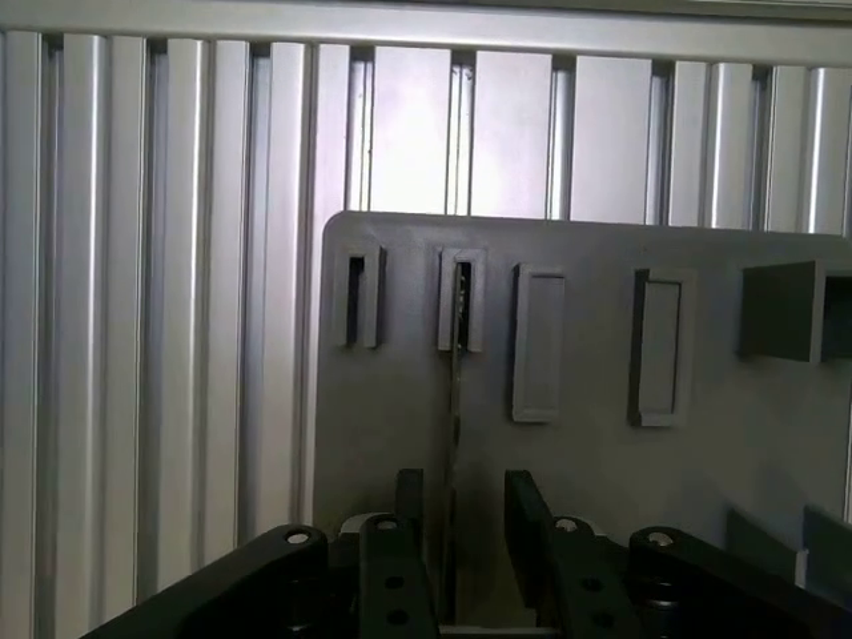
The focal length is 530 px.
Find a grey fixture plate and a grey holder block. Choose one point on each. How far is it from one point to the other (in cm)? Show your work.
Grey fixture plate: at (755, 445), depth ≈ 20.2 cm
Grey holder block: at (796, 305), depth ≈ 17.1 cm
Difference across the image ≈ 5.4 cm
Depth difference = 20.2 - 17.1 = 3.1 cm
Total distance = √(difference across the image² + depth difference²) = √(5.4² + 3.1²) = 6.2 cm
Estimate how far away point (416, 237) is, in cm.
19.9
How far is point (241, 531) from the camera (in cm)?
20.8
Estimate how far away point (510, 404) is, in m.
0.200
